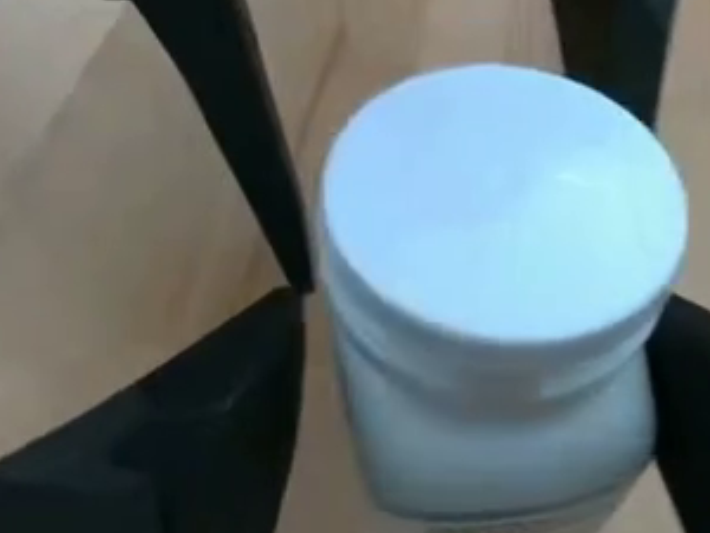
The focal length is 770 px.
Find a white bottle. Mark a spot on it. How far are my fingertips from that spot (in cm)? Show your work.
Where the fingertips would meet: at (464, 317), depth ~ 10.9 cm
White bottle: at (505, 238), depth ~ 7.8 cm
Ahead = object depth - fingertip depth = 7.8 - 10.9 = -3.1 cm
Right of the fingertips ~ 0.1 cm
Down from the fingertips ~ -1.3 cm
Total distance = sqrt(ahead**2 + right**2 + down**2) = sqrt((-3.1)**2 + 0.1**2 + (-1.3)**2) = 3.4 cm
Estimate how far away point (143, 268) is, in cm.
17.5
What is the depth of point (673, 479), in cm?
9.2
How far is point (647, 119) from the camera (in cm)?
13.5
